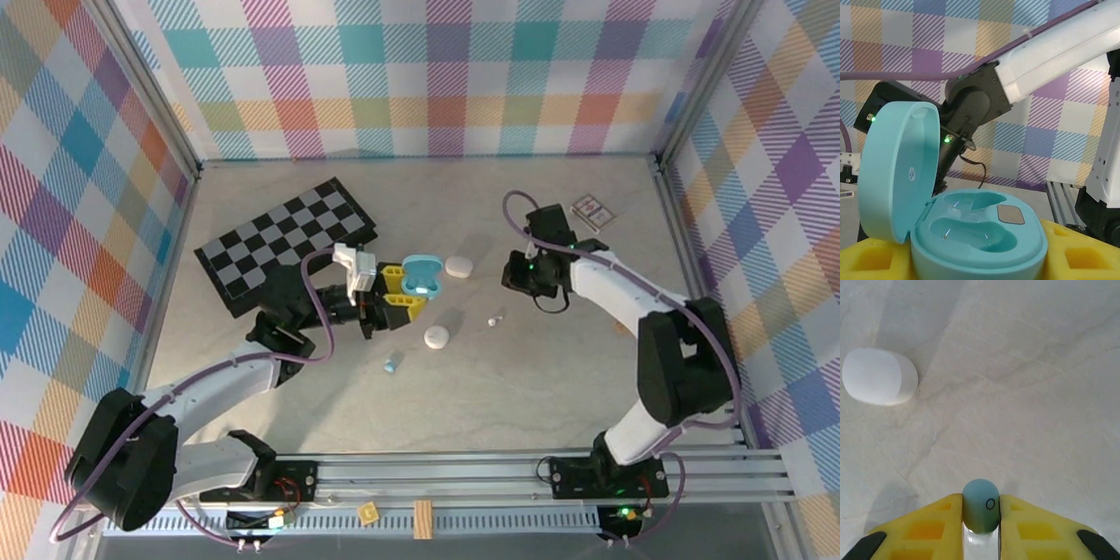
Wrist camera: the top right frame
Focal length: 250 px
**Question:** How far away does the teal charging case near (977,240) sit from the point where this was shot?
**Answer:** 7.0 cm

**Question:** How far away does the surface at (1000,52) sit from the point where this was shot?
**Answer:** 29.3 cm

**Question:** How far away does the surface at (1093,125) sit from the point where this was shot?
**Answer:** 70.4 cm

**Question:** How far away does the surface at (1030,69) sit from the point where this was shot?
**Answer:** 28.1 cm

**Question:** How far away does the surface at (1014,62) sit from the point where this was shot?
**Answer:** 27.4 cm

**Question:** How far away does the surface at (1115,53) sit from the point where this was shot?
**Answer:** 34.6 cm

